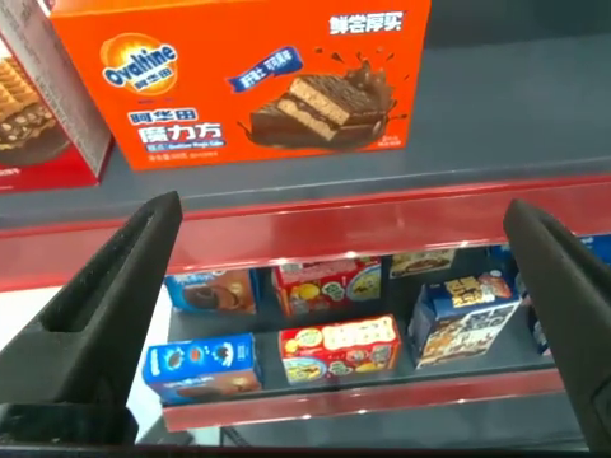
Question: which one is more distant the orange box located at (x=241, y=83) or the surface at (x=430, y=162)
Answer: the surface at (x=430, y=162)

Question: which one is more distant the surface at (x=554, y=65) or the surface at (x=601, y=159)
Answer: the surface at (x=554, y=65)

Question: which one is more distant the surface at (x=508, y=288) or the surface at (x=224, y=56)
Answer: the surface at (x=508, y=288)

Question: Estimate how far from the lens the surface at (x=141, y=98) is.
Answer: 22.4 centimetres

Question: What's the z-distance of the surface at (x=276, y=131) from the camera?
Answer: 24.4 centimetres

